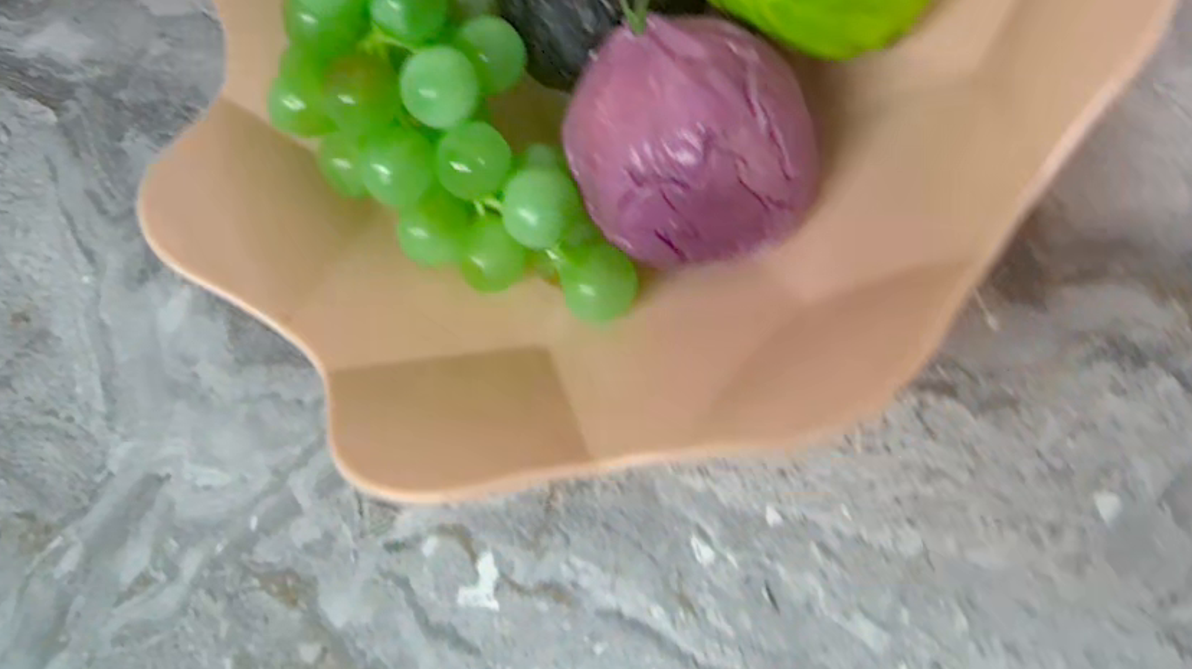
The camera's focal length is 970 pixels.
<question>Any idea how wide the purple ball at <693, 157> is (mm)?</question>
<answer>Somewhere near 55 millimeters.</answer>
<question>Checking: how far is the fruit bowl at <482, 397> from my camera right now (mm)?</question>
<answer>223 millimeters.</answer>
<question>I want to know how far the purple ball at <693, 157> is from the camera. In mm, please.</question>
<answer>215 millimeters.</answer>
